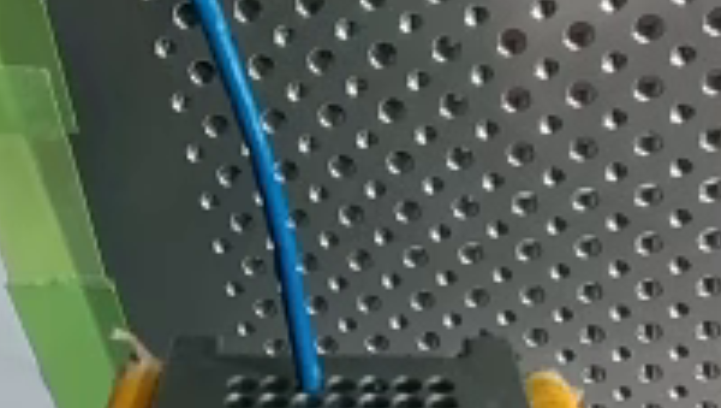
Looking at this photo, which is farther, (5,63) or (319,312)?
(319,312)

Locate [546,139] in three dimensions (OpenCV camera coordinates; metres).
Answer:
(0.060, -0.021, 0.353)

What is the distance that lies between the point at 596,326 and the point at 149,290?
0.548 feet

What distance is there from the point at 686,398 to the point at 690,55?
0.464 feet

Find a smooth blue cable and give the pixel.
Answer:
(232, 88)

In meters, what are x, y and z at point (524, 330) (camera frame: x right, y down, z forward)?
(0.060, 0.047, 0.400)

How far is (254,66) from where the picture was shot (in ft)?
1.151

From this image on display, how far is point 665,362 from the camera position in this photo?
0.401 m

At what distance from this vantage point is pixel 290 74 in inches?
13.73

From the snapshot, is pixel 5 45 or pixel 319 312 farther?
pixel 319 312

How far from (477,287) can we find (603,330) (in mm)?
49

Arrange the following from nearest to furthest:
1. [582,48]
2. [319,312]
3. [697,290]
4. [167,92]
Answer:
[582,48] → [167,92] → [697,290] → [319,312]

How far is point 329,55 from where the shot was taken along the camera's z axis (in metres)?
0.348

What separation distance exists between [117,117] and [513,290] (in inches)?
5.98

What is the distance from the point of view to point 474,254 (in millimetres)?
387

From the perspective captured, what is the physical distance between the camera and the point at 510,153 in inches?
14.16

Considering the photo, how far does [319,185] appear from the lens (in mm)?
373

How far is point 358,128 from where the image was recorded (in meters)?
0.358
